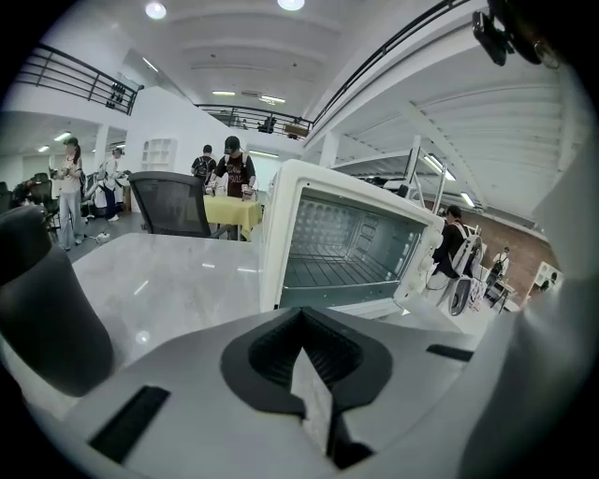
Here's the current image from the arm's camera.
### Guess how far point 358,162 is from the lens. Report lengths in centimeters. Digits only.
162.8

### depth of point 286,163
Report lengths in centimeters. Digits only.
14.3

### Work out how far point 299,168 is from the camera's viewpoint. Report lengths in centimeters. Digits only.
14.6

### Guess how far point 246,297 is from the lens. Report lengths in centimeters. Digits only.
29.5

### Which is nearer to us in this shot, point 403,298 or point 329,234?
point 403,298

### Where along the depth axis is point 378,165, counting from the camera? Report lengths in centimeters. Digits only.
152.1

### Say how far point 246,297 is from point 358,162. Report lengths in centimeters. Digits only.
196.1

